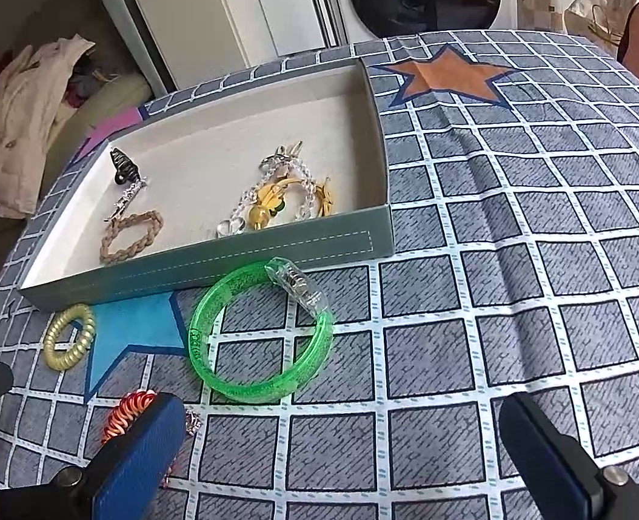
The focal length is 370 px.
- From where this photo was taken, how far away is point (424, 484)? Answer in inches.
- About 4.8 inches.
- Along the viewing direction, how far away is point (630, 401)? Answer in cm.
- About 11.2 centimetres.
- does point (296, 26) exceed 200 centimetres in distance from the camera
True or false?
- False.
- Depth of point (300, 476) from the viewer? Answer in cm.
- About 13.6 centimetres.
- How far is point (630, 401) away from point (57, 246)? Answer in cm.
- About 42.3 centimetres.
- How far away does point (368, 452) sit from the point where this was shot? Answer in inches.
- About 5.3 inches.
